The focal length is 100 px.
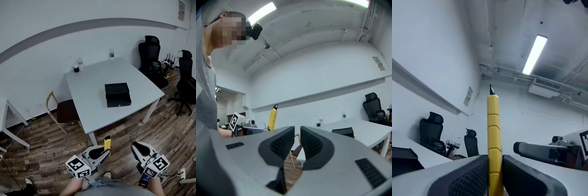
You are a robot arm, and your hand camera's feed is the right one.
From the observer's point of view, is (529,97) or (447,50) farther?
(529,97)

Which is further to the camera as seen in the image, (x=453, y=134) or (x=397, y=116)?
(x=453, y=134)

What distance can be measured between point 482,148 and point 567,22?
4.103 meters

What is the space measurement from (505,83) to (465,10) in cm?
278.9

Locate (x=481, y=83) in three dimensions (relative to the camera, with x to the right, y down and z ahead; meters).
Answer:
(-0.311, -0.582, 4.053)

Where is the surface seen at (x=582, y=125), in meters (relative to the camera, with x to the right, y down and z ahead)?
(3.730, 1.052, 3.291)

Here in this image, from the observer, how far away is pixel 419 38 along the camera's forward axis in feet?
3.274

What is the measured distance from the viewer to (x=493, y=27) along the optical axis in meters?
2.081

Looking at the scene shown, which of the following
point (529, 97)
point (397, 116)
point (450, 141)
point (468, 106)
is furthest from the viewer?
point (529, 97)

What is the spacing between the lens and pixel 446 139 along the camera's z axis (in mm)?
2547

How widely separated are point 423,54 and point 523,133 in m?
3.468

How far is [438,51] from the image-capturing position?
1.411m

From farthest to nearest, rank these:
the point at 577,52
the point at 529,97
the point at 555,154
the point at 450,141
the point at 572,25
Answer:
the point at 529,97 → the point at 450,141 → the point at 577,52 → the point at 572,25 → the point at 555,154

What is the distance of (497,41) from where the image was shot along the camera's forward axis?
8.343ft

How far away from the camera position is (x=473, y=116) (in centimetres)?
366.5

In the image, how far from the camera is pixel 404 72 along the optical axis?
1062 mm

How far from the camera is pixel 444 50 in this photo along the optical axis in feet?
5.039

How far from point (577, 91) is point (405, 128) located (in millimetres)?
4850

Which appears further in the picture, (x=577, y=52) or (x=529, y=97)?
(x=529, y=97)

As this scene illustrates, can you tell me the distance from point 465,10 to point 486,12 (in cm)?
44.0

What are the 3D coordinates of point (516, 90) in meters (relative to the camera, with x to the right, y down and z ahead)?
(0.999, -0.280, 3.859)

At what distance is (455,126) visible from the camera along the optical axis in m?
2.963

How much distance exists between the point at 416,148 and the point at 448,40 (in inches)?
62.64
